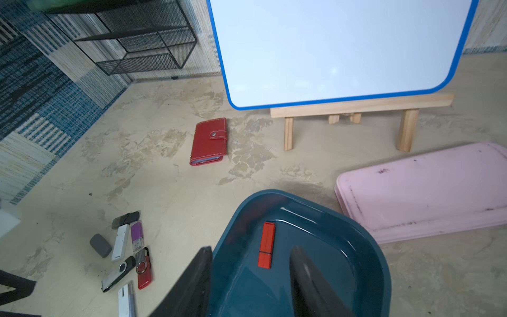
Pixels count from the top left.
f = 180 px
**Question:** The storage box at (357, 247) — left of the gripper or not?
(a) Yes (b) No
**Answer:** (b)

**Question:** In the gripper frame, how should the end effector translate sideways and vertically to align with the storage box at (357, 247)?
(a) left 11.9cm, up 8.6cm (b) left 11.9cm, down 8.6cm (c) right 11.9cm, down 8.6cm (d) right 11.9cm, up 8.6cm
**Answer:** (c)

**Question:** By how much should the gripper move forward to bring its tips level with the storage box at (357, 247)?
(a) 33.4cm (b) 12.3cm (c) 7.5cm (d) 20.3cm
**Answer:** (c)

